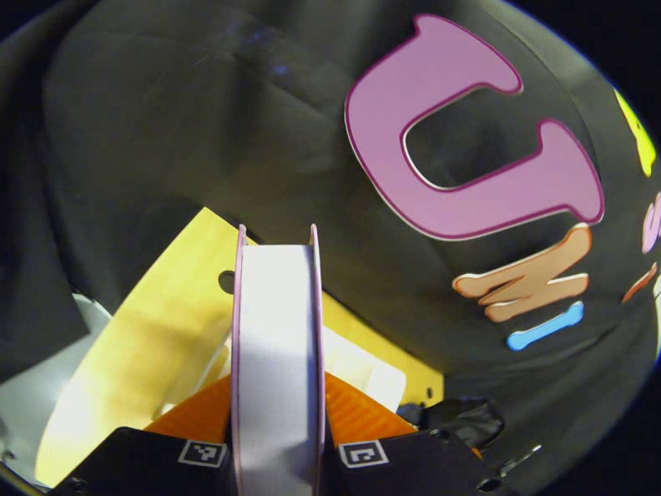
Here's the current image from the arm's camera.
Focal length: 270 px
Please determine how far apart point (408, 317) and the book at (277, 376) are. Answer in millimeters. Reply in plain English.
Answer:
A string stretched from point (408, 317) to the book at (277, 376) would measure 491 millimetres.
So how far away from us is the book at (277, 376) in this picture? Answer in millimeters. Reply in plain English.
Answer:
The z-distance from the camera to the book at (277, 376) is 99 millimetres.
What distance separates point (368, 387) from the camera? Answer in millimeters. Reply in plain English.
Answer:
Point (368, 387) has a depth from the camera of 324 millimetres.
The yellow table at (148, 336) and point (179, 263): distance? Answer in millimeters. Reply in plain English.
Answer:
The real-world distance between the yellow table at (148, 336) and point (179, 263) is approximately 136 millimetres.
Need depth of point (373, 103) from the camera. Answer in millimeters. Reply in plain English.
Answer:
The image puts point (373, 103) at a depth of 225 millimetres.
